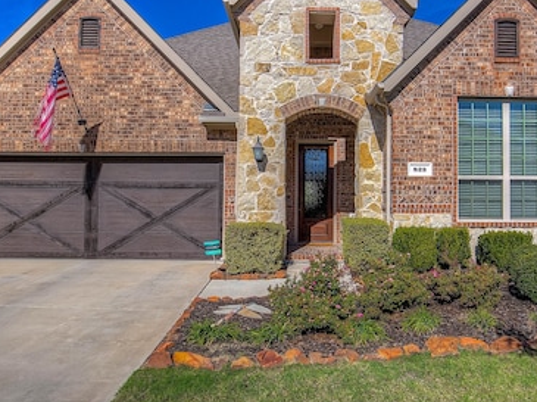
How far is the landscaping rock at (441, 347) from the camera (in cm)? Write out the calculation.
Opposite edges: (425, 346), (459, 346)
True size ≈ 36.0 cm
Size in pixels = 459 − 425 = 34 px
Focal length ≈ 430 px
Distance from the camera = focal length × true size / size in pixels = 430 × 36.0 / 34 = 455.3 cm
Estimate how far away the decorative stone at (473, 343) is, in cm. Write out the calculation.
Opposite edges: (459, 342), (488, 345)
True size ≈ 32.3 cm
Size in pixels = √((488 − 459)² + (345 − 342)²) = 29 px
Distance from the camera = focal length × true size / size in pixels = 430 × 32.3 / 29 = 478.9 cm
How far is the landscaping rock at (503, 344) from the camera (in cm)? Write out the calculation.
Opposite edges: (489, 347), (520, 343)
True size ≈ 34.2 cm
Size in pixels = √((520 − 489)² + (347 − 343)²) = 31 px
Distance from the camera = focal length × true size / size in pixels = 430 × 34.2 / 31 = 474.4 cm
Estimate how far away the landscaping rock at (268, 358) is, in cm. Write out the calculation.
Opposite edges: (256, 358), (283, 358)
True size ≈ 27.1 cm
Size in pixels = 283 − 256 = 27 px
Distance from the camera = focal length × true size / size in pixels = 430 × 27.1 / 27 = 431.6 cm
